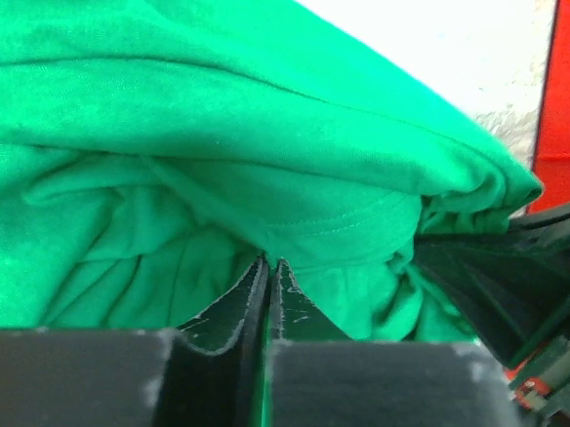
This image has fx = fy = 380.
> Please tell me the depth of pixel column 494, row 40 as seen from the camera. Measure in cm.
28.6 cm
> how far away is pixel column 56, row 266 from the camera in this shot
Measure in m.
0.120 m
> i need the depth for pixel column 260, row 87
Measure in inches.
4.7 in
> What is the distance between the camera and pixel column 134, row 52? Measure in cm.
10.6 cm
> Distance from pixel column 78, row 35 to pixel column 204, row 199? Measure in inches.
2.5 in
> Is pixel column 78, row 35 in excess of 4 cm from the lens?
yes
